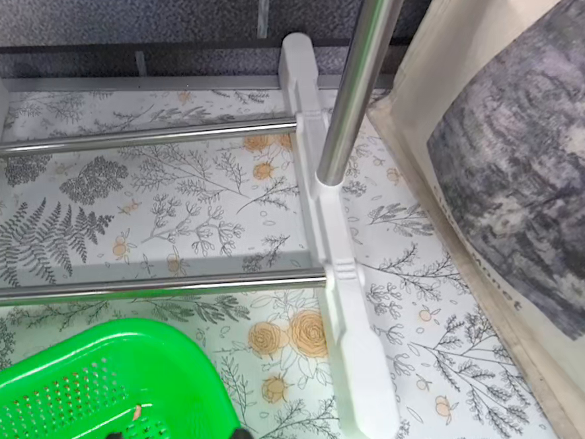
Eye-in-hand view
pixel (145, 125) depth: 0.490 meters
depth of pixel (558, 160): 0.346 meters
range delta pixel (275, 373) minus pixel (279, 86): -0.153 meters
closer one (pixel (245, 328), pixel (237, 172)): Pixel (245, 328)
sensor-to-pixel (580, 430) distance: 0.391 meters
